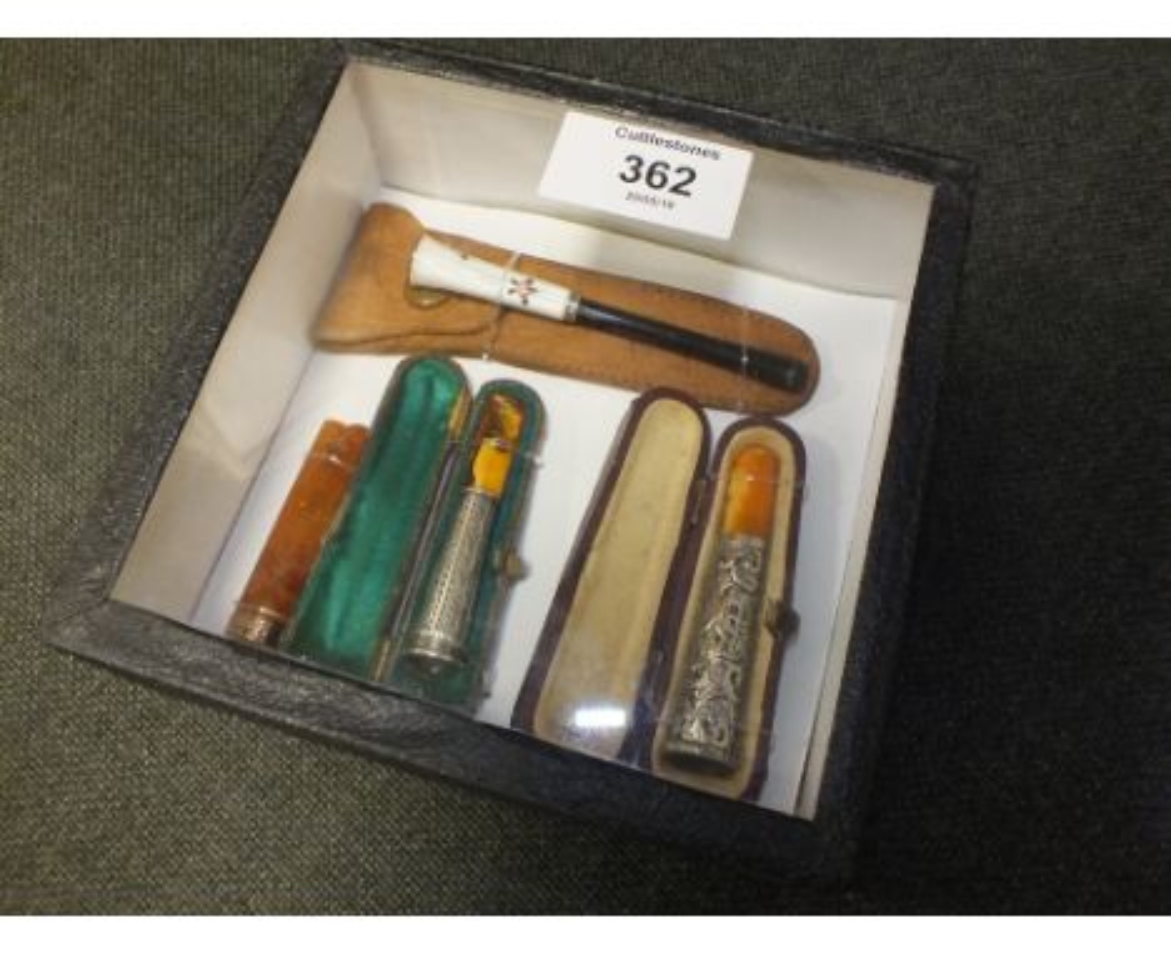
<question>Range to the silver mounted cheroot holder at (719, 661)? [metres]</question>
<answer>The depth is 0.366m.</answer>
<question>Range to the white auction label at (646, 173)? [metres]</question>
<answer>The depth is 0.373m.</answer>
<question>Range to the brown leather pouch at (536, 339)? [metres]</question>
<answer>The depth is 0.414m.</answer>
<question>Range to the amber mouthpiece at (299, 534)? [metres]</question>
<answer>The depth is 0.386m.</answer>
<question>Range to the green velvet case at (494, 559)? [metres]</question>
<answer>The depth is 0.380m.</answer>
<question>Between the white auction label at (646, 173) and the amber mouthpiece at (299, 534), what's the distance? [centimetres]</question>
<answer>Roughly 11.9cm in a straight line.</answer>
